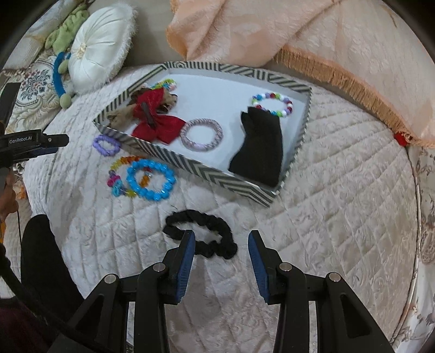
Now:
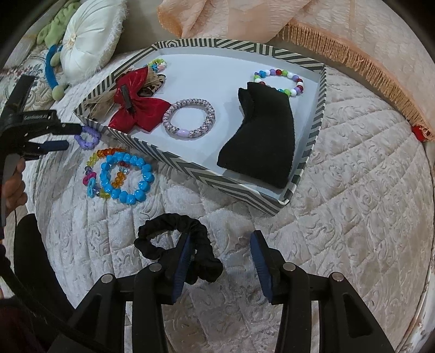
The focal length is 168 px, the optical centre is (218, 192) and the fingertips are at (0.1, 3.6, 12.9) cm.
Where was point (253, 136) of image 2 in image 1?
[253, 149]
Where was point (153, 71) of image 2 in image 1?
[167, 91]
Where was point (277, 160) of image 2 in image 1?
[270, 167]
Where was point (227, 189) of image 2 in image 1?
[235, 187]
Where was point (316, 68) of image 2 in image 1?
[303, 91]
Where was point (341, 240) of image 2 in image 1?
[322, 226]
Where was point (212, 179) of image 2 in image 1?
[224, 179]
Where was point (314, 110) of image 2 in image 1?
[300, 128]
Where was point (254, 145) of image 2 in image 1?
[254, 156]
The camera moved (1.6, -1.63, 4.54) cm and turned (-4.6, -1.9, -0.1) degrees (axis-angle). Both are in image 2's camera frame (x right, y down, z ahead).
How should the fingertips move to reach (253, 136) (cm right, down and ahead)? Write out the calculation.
In image 1: (253, 149)
Lens distortion: small
Without the rotation = (253, 149) rotated by (4.6, 1.9, 0.1) degrees = (260, 134)
Parallax in x = 260 - 253 = 7 px, too small to triangulate
Depth by eye ≈ 11.5 cm
Right of the camera ≈ 2.5 cm
Down from the camera ≈ -4.1 cm
Offset = (right, down, depth) - fingertips = (2.5, -4.1, 11.5) - (0.1, 3.6, 12.9) = (2.4, -7.7, -1.4) cm
Would closing now pinch that exact spot? no
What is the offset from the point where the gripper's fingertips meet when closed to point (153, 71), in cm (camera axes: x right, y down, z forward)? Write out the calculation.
In image 1: (167, 91)
Lens distortion: too large to triangulate
Depth by eye ≈ 18.1 cm
Right of the camera ≈ -9.4 cm
Down from the camera ≈ -17.3 cm
Offset = (right, down, depth) - fingertips = (-9.4, -17.3, 18.1) - (0.1, 3.6, 12.9) = (-9.5, -20.9, 5.2) cm
Would closing now pinch that exact spot? no
